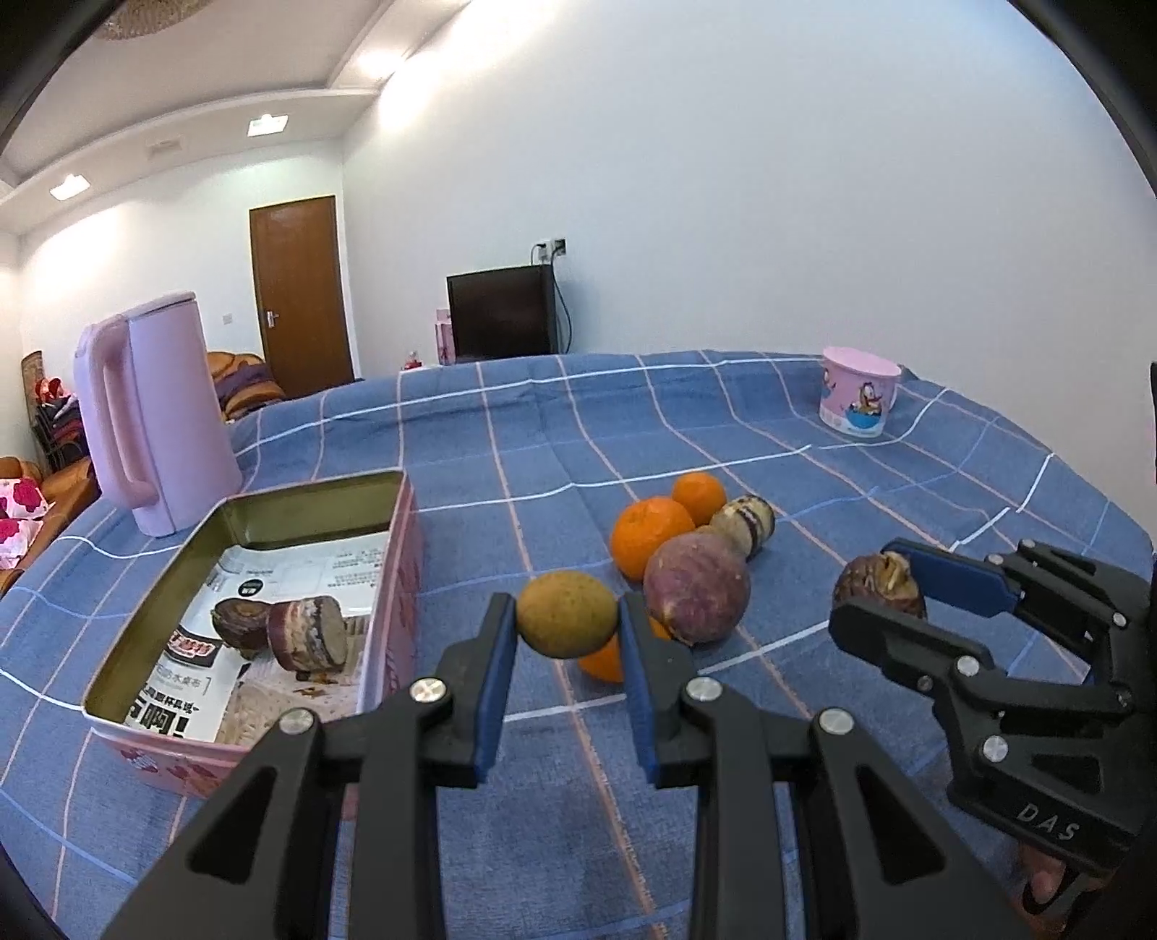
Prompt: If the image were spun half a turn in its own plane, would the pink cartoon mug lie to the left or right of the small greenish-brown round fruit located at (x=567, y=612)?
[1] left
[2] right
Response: 1

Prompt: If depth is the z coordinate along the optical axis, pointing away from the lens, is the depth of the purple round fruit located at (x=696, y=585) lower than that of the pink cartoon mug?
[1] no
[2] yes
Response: 2

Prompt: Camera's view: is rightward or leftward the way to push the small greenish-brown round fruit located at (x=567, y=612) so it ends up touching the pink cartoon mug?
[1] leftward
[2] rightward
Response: 2

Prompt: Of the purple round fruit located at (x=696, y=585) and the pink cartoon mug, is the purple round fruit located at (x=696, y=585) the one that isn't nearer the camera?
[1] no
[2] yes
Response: 1

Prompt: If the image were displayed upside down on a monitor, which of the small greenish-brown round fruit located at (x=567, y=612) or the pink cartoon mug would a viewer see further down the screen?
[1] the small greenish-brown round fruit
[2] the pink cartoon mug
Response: 2

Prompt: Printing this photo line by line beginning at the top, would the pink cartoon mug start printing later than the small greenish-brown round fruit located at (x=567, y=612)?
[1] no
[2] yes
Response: 1

